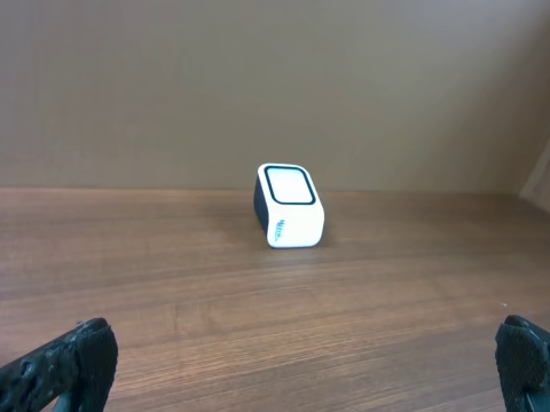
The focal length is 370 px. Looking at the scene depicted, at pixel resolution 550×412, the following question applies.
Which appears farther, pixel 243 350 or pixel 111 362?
pixel 243 350

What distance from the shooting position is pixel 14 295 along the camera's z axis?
0.406m

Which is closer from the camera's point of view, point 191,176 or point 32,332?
point 32,332

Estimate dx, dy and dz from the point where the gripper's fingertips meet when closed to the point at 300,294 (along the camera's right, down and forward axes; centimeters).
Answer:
(2.6, 7.9, 37.9)

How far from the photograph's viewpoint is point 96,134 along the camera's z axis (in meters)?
0.581

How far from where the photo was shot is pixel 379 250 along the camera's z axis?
59.9 cm

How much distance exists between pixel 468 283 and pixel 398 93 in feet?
1.228

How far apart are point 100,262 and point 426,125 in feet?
2.143

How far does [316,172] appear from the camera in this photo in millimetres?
740

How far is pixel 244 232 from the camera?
1.898ft

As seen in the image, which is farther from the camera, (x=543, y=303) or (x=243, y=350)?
(x=543, y=303)

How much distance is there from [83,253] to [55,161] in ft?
0.610

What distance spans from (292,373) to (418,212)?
0.501 m

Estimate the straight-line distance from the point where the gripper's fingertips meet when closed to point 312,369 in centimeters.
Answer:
31.4

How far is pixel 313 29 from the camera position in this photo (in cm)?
59.0

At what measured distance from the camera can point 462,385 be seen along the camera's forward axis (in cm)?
38.4

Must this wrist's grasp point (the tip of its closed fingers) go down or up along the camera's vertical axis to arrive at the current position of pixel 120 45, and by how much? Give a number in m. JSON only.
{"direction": "up", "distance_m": 0.255}

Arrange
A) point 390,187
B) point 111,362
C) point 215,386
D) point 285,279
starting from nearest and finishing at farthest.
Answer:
point 111,362 → point 215,386 → point 285,279 → point 390,187

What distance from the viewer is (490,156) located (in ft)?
2.863

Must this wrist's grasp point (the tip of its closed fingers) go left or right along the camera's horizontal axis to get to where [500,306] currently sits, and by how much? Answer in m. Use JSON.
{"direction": "right", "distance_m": 0.324}

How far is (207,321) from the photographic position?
41.3 cm

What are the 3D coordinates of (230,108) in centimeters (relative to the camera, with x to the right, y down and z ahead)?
(-7.1, -16.1, 62.0)

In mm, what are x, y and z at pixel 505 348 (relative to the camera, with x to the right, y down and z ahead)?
(56, 34, 84)

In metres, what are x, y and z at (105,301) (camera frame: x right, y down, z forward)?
(-0.181, 0.103, 0.415)

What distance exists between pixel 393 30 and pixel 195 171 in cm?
42.4

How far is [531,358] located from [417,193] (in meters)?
0.816

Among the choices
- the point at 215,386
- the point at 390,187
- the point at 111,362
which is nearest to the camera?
the point at 111,362
